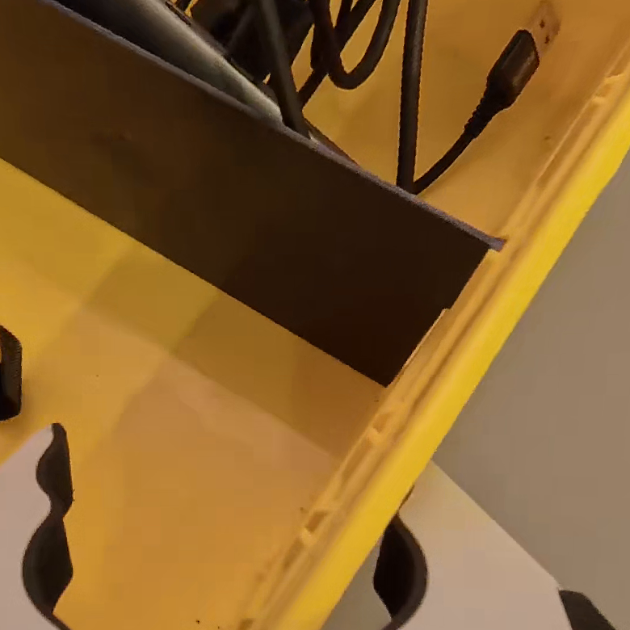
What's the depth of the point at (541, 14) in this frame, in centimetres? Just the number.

25.0

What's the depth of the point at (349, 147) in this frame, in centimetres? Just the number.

24.6

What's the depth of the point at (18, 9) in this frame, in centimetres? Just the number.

16.6

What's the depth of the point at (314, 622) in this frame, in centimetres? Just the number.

9.0

